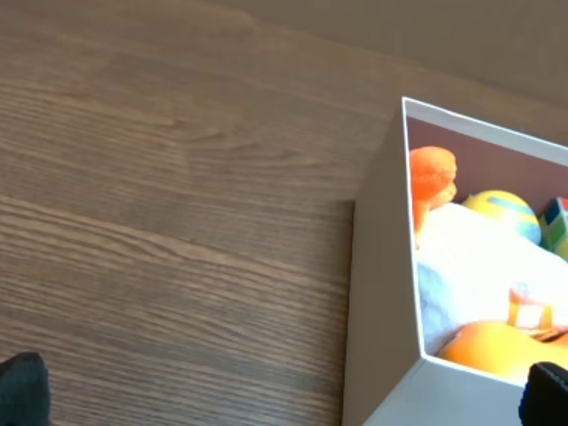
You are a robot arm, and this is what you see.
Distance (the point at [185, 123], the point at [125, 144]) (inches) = 2.2
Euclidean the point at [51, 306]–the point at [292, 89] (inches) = 12.0
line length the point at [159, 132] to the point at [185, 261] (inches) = 5.0
